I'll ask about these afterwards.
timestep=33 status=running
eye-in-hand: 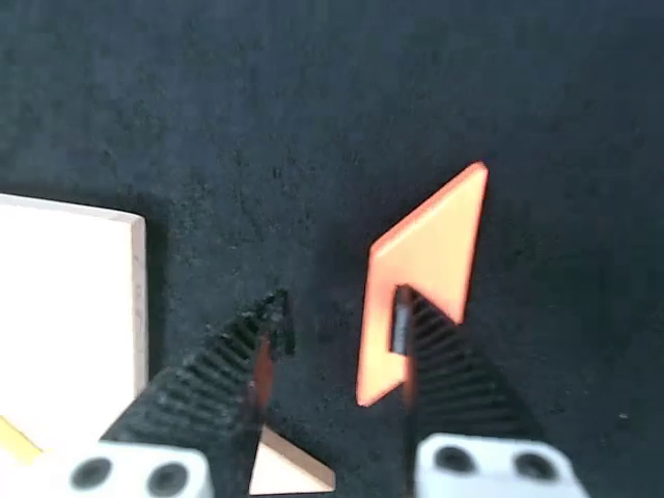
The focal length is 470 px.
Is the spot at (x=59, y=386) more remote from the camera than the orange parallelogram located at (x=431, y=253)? Yes.
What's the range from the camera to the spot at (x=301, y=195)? 4.9 in.
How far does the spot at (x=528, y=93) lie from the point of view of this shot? Estimated at 4.5 in.
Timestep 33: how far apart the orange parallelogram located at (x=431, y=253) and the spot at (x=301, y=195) That's roughly 1.5 in.
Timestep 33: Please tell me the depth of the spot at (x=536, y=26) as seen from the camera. It's 4.3 in away.
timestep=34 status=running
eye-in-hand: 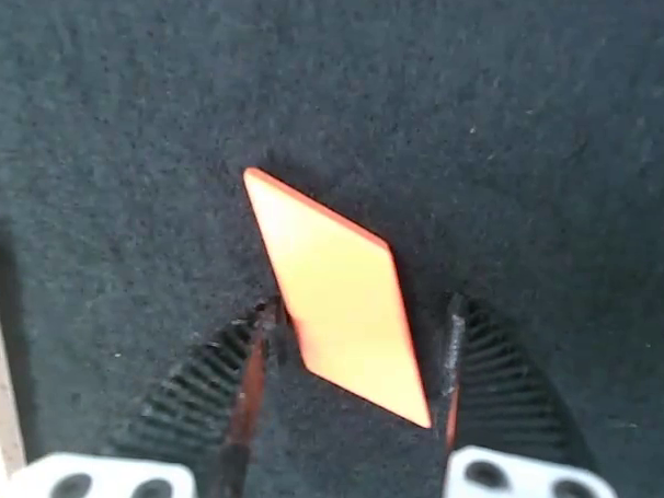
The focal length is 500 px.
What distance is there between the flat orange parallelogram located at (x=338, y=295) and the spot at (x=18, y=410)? roughly 3.7 in
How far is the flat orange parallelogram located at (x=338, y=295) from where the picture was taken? About 4.7 in.
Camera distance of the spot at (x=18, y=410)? Close to 5.3 in.
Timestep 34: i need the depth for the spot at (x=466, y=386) 3.8 in from the camera.
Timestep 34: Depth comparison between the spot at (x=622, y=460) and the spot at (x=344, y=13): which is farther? My answer is the spot at (x=622, y=460).
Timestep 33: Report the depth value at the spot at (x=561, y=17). That's 4.3 in.
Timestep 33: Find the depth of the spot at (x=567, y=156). The depth is 4.7 in.
